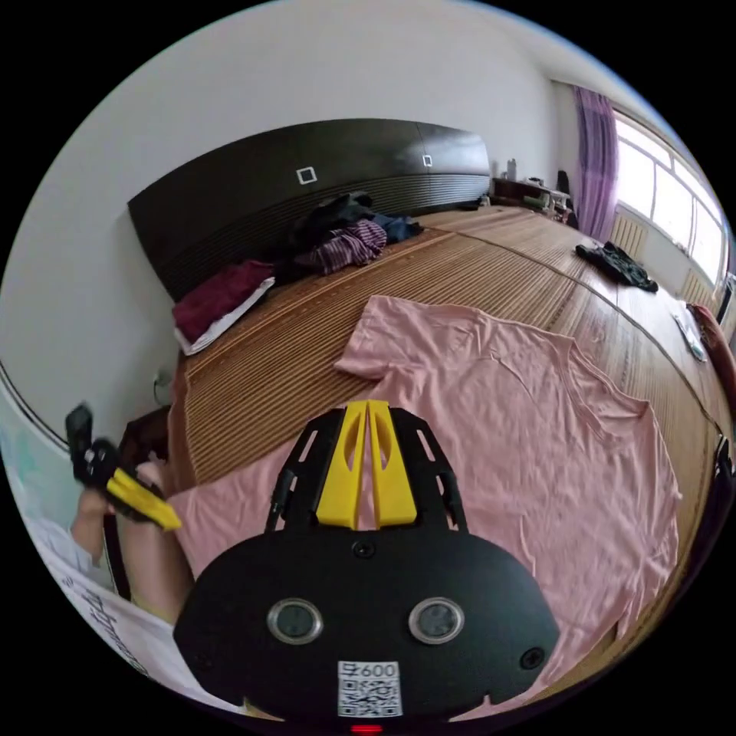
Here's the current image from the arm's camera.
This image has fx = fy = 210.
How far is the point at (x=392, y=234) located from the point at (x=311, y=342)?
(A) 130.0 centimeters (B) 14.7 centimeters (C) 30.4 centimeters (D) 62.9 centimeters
(D)

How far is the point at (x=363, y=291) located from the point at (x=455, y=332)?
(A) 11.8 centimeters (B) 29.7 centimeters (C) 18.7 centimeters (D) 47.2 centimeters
(B)

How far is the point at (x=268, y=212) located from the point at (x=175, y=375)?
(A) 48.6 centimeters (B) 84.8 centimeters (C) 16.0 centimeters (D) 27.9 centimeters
(B)

